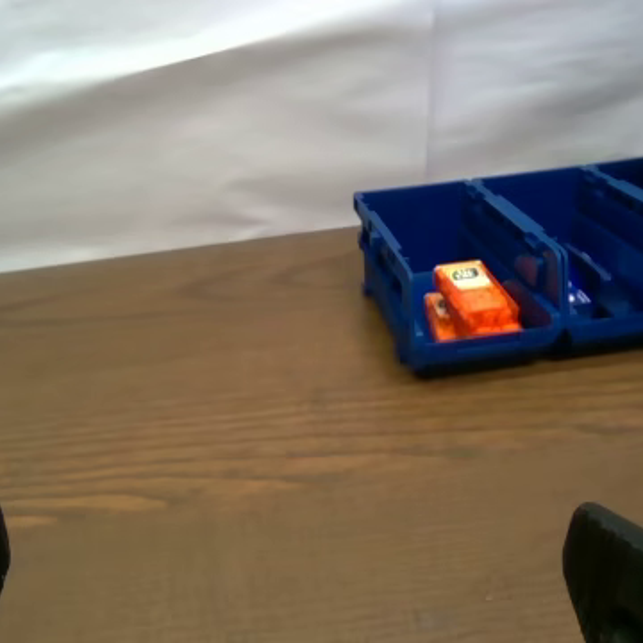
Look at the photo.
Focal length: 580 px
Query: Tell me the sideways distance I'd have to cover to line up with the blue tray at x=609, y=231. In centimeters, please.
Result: Right: 23.7 cm
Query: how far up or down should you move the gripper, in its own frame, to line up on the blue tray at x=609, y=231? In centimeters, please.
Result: Down: 6.2 cm
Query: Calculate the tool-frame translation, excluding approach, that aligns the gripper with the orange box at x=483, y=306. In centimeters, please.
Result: Right: 12.0 cm and down: 8.7 cm
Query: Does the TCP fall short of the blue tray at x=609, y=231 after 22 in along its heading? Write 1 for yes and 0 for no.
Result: 0
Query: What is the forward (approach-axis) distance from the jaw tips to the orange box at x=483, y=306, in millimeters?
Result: ~285 mm
